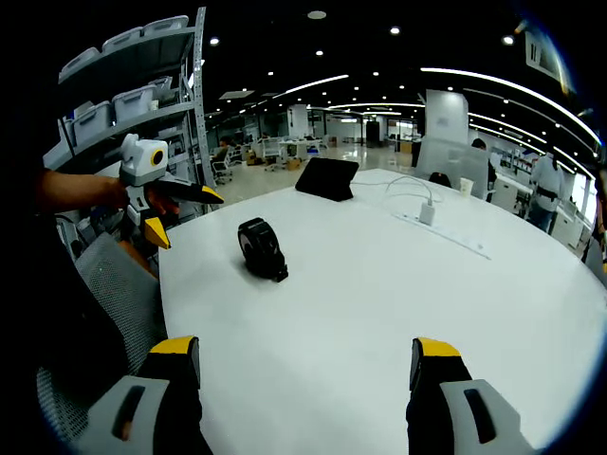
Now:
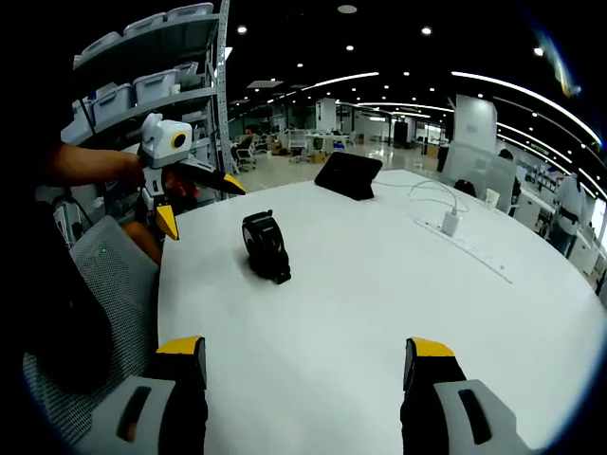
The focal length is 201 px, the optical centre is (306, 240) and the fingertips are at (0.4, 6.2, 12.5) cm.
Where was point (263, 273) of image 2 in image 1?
[262, 274]
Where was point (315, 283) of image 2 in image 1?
[310, 283]
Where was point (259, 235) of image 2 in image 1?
[257, 239]
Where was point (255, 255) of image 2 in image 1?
[252, 259]
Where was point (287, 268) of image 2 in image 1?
[284, 267]
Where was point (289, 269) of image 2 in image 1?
[286, 268]
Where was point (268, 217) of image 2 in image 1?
[262, 222]
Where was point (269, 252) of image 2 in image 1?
[267, 254]
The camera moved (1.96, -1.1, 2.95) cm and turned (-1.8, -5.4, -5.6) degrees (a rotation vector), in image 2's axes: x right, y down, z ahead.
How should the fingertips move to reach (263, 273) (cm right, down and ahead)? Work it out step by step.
Same point in image 1: (262, 274)
Lens distortion: small
With the camera's turn undone = (262, 274) rotated by (1.8, 5.4, 5.6) degrees = (279, 264)
Shift in x = 279 - 263 = 16 px
Pixels from centre = 279 - 306 = -27 px
Depth = (focal length * move right - pixels from centre * move ahead) / shift = (201 * 1.96 - (-27) * 2.95) / 16 = (393.96 - (-79.65)) / 16 = 473.61 / 16 = 29.6 cm
Right of the camera ≈ -6.5 cm
Down from the camera ≈ 4.9 cm
From the fingertips = (right, down, depth) - fingertips = (-6.5, 4.9, 29.6) - (0.4, 6.2, 12.5) = (-6.9, -1.3, 17.1) cm
Is that point where the fingertips would close? no
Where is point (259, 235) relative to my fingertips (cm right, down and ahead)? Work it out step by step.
Same point in image 1: (257, 239)
Lens distortion: small
With the camera's turn undone = (257, 239) rotated by (1.8, 5.4, 5.6) degrees = (277, 229)
Shift in x = 277 - 259 = 18 px
Pixels from centre = 277 - 306 = -29 px
Depth = (focal length * move right - pixels from centre * move ahead) / shift = (201 * 1.96 - (-29) * 2.95) / 18 = (393.96 - (-85.55)) / 18 = 479.51 / 18 = 26.6 cm
Right of the camera = (x - centre x) * depth / focal length = (259 - 306) * 26.6 / 201 = -6.2 cm
Down from the camera = (y - centre y) * depth / focal length = (235 - 240) * 26.6 / 201 = -0.7 cm
From the fingertips = (right, down, depth) - fingertips = (-6.2, -0.7, 26.6) - (0.4, 6.2, 12.5) = (-6.6, -6.9, 14.1) cm
Is that point where the fingertips would close? no
